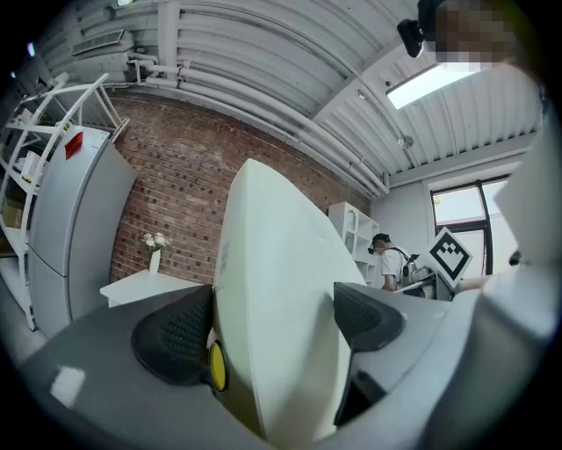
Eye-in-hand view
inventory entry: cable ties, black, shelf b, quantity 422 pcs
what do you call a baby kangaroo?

a baby kangaroo is called a joey.

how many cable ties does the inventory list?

the inventory lists 422 pcs of cable ties.

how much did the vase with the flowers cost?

can't tell from the photo

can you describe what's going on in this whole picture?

it's a fisheye view of an indoor room with a brick wall and a white ribbed ceiling, with a gripper holding a large pale object up close. there's a grey fridge-like cabinet and a white rack on the left, and flowers in a white vase near the wall. on the right, someone in a dark cap and white top is near a window and a black and white square marker.

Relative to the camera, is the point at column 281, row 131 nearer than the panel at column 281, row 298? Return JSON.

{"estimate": false}

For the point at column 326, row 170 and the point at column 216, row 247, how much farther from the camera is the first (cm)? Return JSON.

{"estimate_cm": 79.9}

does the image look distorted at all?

yes, strong fisheye distortion with dark corners

